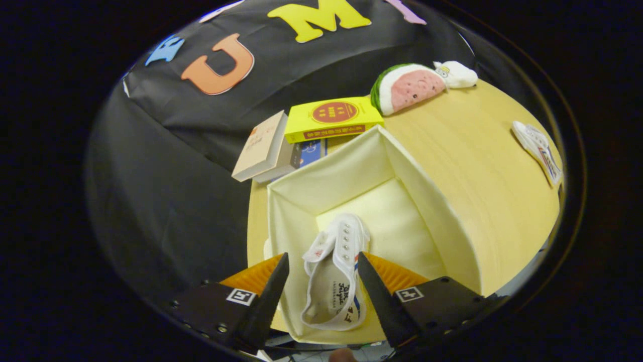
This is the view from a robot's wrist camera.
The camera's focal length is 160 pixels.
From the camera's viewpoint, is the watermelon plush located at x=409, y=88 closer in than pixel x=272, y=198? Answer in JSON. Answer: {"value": false}
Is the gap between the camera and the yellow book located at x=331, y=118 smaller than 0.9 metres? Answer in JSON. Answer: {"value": true}
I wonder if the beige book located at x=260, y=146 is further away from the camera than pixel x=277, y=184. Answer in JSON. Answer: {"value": true}
